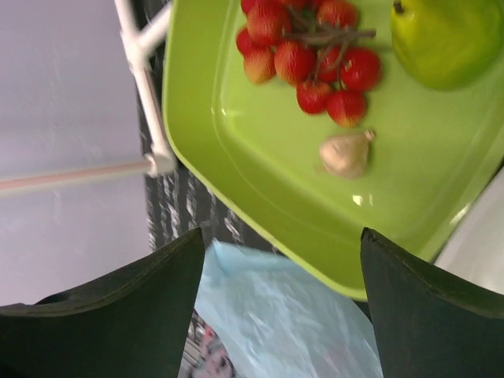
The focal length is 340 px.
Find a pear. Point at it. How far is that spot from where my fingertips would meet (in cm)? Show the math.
Where the fingertips would meet: pixel (267, 233), depth: about 14.9 cm
Pear: pixel (446, 31), depth: about 21.1 cm
Ahead = object depth - fingertip depth = 21.1 - 14.9 = 6.2 cm
Right of the fingertips: about 10.8 cm
Down from the fingertips: about -11.8 cm
Total distance = sqrt(ahead^2 + right^2 + down^2) = sqrt(6.2^2 + 10.8^2 + (-11.8)^2) = 17.2 cm
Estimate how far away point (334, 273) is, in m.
0.308
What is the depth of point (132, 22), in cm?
54.9
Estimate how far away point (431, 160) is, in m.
0.299
